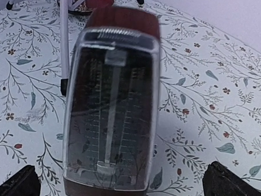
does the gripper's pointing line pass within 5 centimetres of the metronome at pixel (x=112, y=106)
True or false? True
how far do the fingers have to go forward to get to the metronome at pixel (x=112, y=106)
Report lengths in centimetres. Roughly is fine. 3
